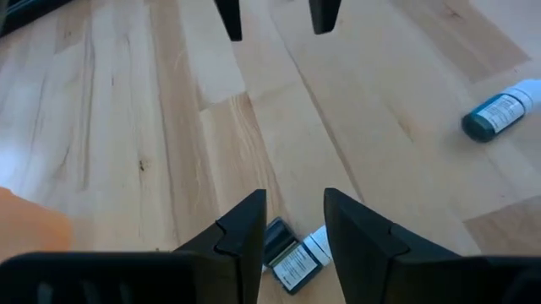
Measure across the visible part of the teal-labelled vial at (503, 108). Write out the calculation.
True span ≈ 1.7 cm
Opposite edges: (495, 95), (513, 123)
Span in the image = √((513 − 495)² + (123 − 95)²) = 33 px
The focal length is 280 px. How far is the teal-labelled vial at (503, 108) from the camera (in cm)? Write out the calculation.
Depth = focal length × true span ÷ span in the image = 280 × 1.7 ÷ 33 = 14.4 cm
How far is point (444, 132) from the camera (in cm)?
16.6
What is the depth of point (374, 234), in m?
0.07
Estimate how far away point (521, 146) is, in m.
0.15
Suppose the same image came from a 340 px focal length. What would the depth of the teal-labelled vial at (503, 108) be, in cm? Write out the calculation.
Depth = focal length × true span ÷ span in the image = 340 × 1.7 ÷ 33 = 17.5 cm
